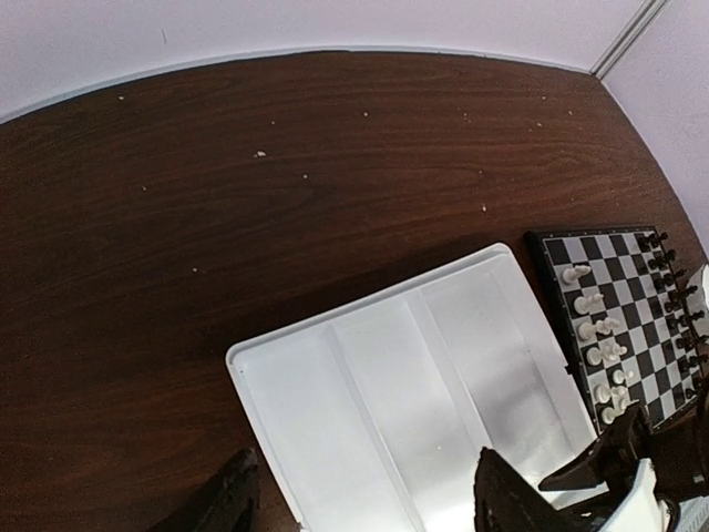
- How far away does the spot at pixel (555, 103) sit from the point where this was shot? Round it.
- 54 cm.
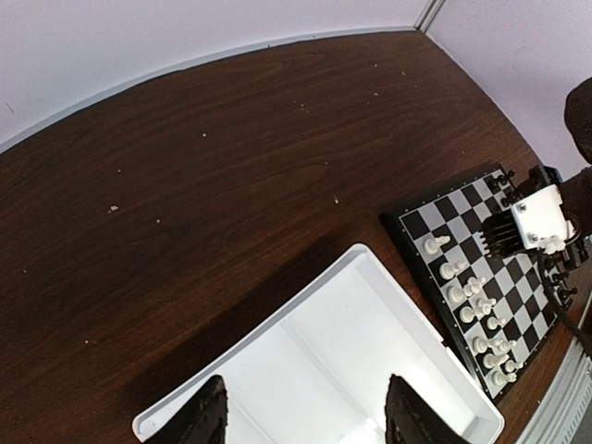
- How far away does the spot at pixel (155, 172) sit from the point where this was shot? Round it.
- 32 cm.
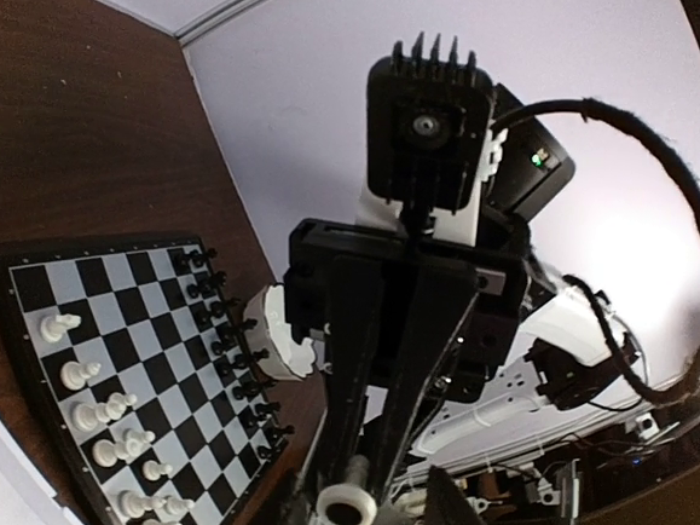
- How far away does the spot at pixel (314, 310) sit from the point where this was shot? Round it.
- 19 cm.
